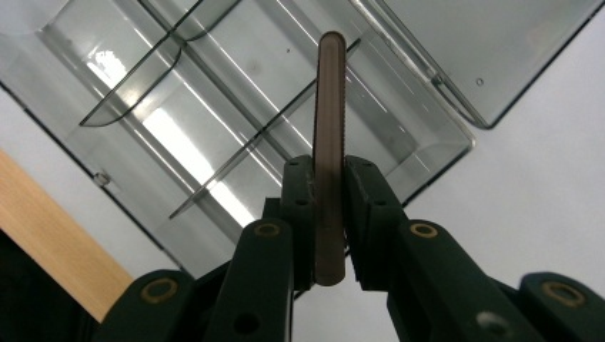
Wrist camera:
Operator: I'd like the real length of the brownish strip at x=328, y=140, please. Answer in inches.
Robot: 2.8
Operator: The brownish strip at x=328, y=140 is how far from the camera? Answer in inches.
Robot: 3.5
